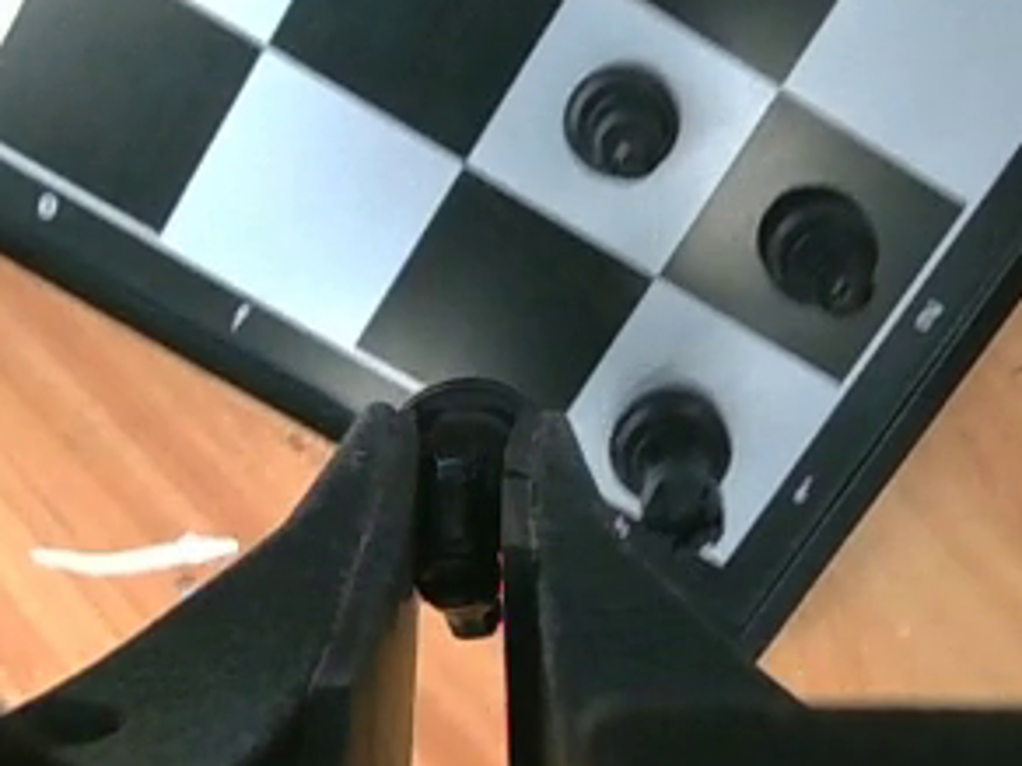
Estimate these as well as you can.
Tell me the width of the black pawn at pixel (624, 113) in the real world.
Just about 0.6 in.
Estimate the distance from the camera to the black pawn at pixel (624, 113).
Its depth is about 8.0 in.
